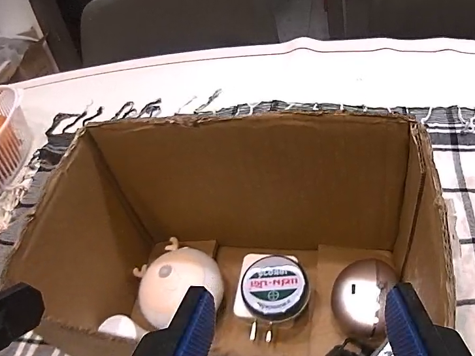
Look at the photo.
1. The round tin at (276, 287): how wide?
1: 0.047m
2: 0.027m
1
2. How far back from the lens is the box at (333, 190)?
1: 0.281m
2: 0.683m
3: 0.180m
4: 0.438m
1
